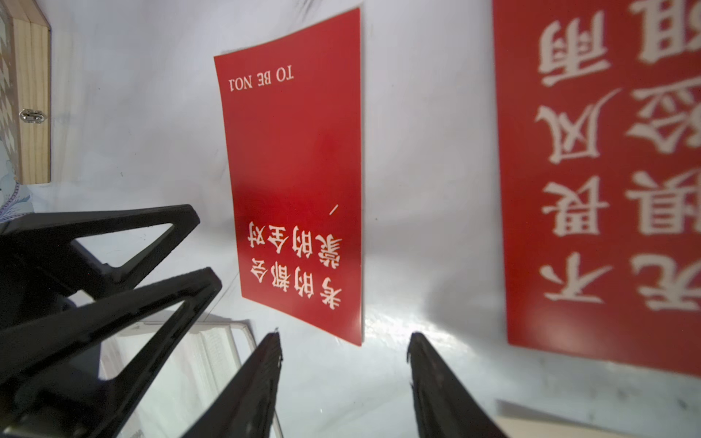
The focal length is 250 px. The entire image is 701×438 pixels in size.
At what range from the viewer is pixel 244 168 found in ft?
0.49

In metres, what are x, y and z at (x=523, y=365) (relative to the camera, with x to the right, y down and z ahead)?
(0.066, 0.053, 0.089)

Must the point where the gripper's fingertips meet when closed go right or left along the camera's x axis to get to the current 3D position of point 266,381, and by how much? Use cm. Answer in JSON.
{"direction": "left", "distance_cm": 2.6}

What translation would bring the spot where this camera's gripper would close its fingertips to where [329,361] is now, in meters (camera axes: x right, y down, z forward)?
(-0.008, 0.029, 0.044)

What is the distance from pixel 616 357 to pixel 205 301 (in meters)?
0.16

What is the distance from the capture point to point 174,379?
244 millimetres

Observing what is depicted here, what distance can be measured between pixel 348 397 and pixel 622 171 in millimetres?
147

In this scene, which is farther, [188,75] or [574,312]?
[188,75]

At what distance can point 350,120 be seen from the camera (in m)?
0.11

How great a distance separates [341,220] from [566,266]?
0.277 feet

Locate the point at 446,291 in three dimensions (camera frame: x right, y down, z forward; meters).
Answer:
(0.042, 0.031, 0.099)

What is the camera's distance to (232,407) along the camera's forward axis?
0.212 ft

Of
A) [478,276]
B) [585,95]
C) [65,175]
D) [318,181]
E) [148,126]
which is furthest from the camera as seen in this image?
[65,175]

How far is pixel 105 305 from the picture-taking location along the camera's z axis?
0.09 m

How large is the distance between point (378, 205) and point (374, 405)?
98 millimetres

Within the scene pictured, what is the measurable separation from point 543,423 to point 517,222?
70 mm

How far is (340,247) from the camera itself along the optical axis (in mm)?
122

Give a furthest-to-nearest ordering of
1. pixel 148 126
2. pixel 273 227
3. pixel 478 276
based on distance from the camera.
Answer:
1. pixel 148 126
2. pixel 273 227
3. pixel 478 276

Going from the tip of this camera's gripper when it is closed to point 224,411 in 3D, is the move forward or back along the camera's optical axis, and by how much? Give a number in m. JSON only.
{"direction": "back", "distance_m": 0.032}

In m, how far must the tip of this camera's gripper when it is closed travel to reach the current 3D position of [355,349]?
0.04

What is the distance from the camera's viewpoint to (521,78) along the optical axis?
77 millimetres

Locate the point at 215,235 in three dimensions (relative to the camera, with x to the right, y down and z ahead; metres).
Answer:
(-0.092, 0.017, 0.177)

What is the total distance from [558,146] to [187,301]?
0.507ft

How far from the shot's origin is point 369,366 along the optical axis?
12.5cm

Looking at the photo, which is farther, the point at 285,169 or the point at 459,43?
the point at 285,169

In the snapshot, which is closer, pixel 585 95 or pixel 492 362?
pixel 585 95

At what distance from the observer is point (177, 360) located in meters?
0.23
